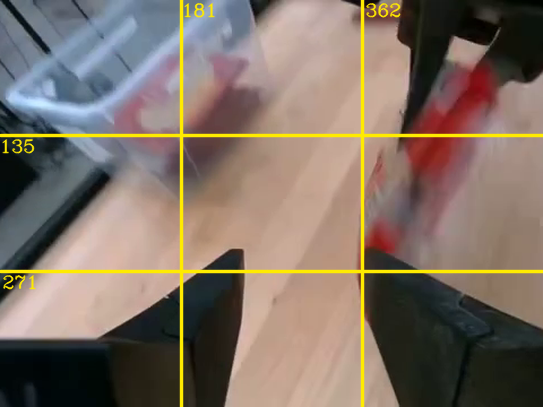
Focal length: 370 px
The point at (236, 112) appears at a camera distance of 46 centimeters.
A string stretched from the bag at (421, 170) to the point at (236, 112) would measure 31 centimeters.
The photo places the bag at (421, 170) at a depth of 19 centimeters.
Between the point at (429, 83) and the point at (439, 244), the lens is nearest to the point at (429, 83).
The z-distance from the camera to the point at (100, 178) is 49 centimeters.
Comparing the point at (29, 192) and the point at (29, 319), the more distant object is the point at (29, 192).
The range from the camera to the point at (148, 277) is 37 centimeters.
